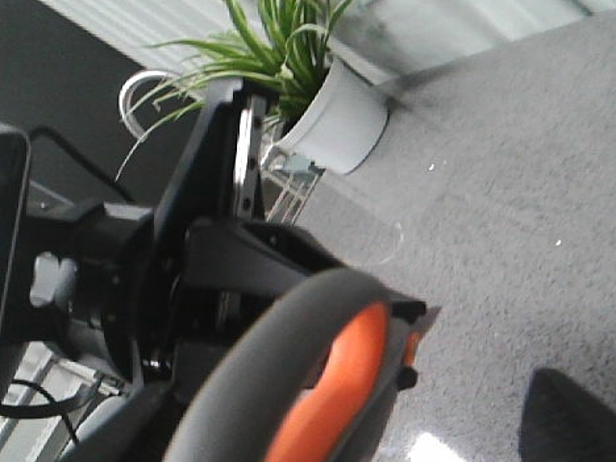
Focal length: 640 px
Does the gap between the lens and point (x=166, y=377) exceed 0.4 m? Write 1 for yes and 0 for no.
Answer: 0
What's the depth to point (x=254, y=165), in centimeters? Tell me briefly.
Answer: Point (x=254, y=165) has a depth from the camera of 23.6 cm.
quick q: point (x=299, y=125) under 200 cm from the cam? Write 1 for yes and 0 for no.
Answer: 1
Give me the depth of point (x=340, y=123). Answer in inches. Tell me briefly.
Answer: From the viewpoint of this photo, point (x=340, y=123) is 39.6 in away.
